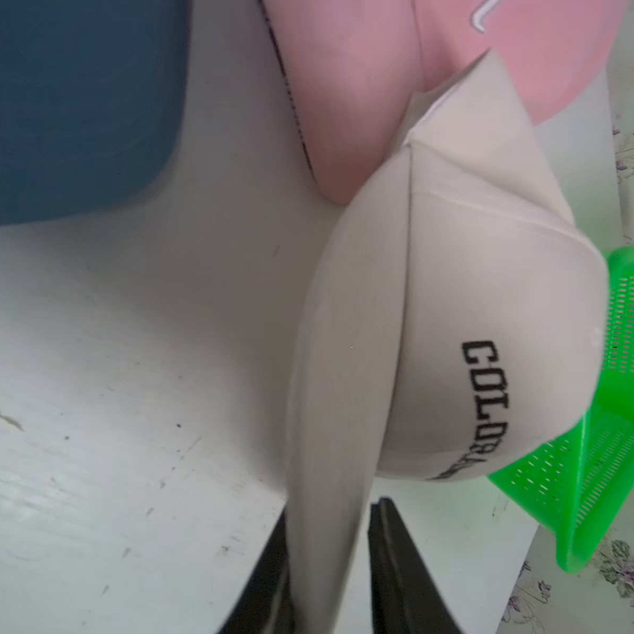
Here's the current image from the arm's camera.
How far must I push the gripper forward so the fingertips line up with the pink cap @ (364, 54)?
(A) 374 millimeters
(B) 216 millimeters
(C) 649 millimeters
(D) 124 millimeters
D

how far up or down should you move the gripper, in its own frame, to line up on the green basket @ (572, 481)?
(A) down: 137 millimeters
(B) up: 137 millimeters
A

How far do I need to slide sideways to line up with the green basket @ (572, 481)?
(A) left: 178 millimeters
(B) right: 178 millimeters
B

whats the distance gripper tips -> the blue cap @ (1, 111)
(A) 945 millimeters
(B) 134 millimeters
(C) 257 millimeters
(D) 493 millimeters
B

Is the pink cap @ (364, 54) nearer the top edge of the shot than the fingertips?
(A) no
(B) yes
B

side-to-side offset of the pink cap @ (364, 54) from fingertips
Right: 11 millimeters.

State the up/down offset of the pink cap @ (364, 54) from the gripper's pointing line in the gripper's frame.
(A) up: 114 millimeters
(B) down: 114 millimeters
A

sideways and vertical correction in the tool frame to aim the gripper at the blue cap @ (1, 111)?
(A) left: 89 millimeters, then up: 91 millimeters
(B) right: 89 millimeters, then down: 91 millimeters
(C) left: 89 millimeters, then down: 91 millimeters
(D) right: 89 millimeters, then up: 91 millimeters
A

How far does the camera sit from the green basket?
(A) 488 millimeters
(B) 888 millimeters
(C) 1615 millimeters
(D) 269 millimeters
D

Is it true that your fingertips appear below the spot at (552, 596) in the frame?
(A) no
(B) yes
A

